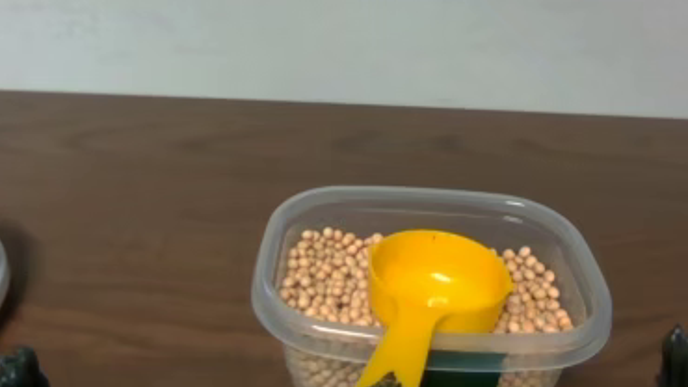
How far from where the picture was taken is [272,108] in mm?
605

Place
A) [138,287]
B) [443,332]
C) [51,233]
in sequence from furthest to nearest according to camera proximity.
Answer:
[51,233]
[138,287]
[443,332]

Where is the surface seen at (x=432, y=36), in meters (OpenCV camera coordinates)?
(0.085, -0.152, 0.584)

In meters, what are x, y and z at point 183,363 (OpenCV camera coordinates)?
(-0.085, 0.090, 0.319)

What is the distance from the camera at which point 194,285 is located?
1.221 feet

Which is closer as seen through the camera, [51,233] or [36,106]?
[51,233]

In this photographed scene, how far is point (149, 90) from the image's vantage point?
2.012 feet

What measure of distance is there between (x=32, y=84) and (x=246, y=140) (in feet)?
0.81

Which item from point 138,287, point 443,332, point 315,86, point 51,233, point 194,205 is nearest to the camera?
point 443,332

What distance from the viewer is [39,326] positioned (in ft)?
1.11

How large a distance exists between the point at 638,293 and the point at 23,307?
377 mm

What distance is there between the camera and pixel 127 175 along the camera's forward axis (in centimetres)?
48.3

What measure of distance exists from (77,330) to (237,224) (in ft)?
0.43

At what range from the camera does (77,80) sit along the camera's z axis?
61.0cm

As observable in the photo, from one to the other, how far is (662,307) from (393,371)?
0.778ft

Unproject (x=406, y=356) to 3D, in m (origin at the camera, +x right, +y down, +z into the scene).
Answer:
(0.023, 0.061, 0.225)

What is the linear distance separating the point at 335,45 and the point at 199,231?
0.841 ft

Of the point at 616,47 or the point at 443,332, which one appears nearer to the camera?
the point at 443,332

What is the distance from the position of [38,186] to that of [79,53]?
7.44 inches

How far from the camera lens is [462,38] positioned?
1.920ft

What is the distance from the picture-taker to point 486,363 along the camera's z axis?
24.1 cm

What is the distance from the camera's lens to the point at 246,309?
356 millimetres

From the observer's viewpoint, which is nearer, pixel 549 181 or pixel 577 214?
pixel 577 214
